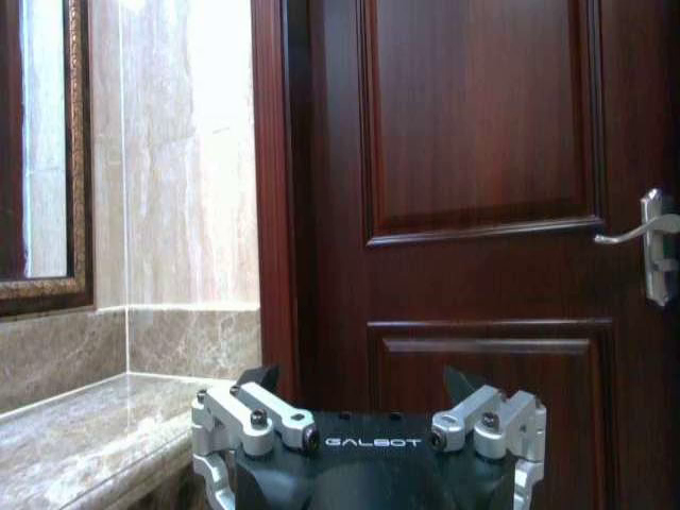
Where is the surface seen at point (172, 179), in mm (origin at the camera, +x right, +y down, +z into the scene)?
(-432, -143, 864)

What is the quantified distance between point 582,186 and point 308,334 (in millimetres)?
588

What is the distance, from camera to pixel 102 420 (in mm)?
566

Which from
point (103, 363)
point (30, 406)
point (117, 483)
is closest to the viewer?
point (117, 483)

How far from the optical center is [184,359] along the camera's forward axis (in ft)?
2.727

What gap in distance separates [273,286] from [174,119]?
41.5cm

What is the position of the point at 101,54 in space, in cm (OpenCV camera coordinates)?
(-58.8, -36.2, 83.1)

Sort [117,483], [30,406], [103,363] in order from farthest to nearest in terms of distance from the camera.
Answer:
[103,363] → [30,406] → [117,483]

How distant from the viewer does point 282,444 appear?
0.154 m

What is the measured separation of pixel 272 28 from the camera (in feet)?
2.528

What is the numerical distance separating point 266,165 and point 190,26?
1.137 feet

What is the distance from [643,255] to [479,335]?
0.297 metres

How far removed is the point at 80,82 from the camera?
73.9 centimetres

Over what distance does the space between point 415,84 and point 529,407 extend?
2.230 ft

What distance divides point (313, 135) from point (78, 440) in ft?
2.005

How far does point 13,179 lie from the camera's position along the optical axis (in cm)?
96.4

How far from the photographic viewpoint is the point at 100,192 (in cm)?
80.4

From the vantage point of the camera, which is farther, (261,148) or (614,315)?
(261,148)

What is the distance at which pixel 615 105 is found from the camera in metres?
0.627

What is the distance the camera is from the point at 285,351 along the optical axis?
0.748 metres

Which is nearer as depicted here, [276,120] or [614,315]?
[614,315]

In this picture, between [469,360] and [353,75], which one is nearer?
[469,360]

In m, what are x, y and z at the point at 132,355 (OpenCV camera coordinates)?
(-0.511, 0.180, 0.824)
